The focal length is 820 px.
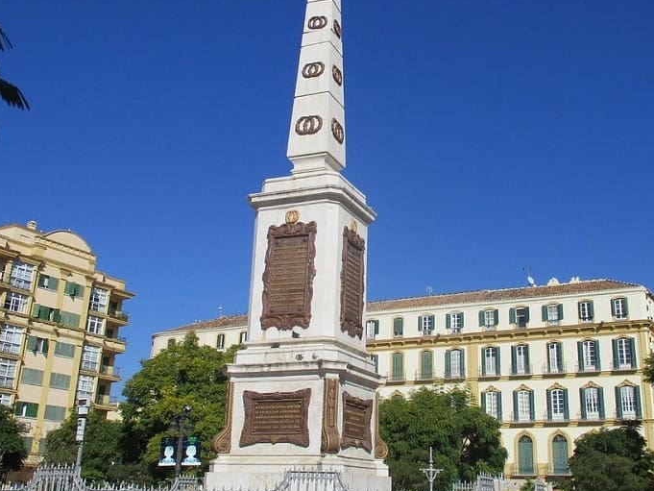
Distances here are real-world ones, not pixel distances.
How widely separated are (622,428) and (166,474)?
2398 centimetres

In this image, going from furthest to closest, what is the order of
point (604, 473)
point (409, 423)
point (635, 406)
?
point (635, 406), point (409, 423), point (604, 473)

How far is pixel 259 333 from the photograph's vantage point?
14.5 metres

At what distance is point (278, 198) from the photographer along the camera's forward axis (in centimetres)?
1515

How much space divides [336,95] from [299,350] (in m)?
5.63

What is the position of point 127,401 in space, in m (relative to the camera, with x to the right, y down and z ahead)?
(-9.36, 7.29, 39.44)

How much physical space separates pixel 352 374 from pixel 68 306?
42.3 meters

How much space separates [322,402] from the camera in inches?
526

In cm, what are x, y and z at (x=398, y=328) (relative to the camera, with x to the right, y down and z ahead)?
(500, 578, 5761)

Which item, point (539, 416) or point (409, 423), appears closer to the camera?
point (409, 423)

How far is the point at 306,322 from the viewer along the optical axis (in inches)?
557

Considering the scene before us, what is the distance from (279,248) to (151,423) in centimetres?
2480

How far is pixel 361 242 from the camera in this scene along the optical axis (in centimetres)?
1566

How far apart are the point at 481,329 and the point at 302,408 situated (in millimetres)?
42866

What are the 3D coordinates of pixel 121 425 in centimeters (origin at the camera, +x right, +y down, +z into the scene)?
(-980, 856, 4019)

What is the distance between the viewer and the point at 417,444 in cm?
4084

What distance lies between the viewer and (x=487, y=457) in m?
44.5

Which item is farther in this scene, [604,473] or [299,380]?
[604,473]

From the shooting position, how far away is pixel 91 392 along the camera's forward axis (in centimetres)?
5335

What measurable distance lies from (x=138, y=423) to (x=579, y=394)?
90.2ft

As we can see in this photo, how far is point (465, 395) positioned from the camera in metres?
45.5

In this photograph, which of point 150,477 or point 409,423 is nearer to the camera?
point 150,477

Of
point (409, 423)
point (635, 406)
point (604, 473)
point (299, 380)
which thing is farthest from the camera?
point (635, 406)
